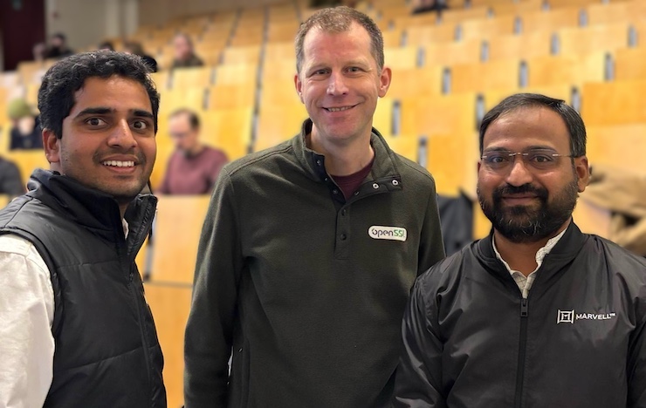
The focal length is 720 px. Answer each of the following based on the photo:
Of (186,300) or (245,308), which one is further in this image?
(186,300)

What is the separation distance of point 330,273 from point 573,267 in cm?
30

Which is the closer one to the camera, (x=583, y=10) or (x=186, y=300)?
(x=186, y=300)

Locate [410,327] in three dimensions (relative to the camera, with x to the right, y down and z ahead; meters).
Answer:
(0.11, 0.15, 0.87)

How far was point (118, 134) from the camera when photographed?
83 cm

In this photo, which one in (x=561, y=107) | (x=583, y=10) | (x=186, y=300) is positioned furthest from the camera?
(x=583, y=10)

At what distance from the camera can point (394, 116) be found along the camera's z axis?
2.64m

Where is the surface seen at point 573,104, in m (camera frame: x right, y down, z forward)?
(0.82, -0.33, 2.36)

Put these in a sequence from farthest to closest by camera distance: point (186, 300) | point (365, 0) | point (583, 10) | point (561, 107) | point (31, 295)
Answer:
point (365, 0), point (583, 10), point (186, 300), point (561, 107), point (31, 295)

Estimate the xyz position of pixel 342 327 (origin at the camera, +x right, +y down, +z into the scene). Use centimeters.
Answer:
(3, 16, 93)

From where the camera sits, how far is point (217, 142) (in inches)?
115

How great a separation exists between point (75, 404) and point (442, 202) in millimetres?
1423

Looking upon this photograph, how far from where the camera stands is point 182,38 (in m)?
4.05

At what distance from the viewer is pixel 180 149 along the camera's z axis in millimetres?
2637

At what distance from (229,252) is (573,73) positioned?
204cm

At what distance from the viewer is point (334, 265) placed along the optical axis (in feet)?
3.09

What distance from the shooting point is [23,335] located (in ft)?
2.22

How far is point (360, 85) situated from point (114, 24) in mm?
6881

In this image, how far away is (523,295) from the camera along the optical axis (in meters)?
0.81

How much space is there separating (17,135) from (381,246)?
2948 millimetres

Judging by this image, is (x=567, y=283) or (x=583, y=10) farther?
(x=583, y=10)

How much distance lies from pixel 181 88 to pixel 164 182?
1.12 m

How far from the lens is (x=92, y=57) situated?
2.73ft
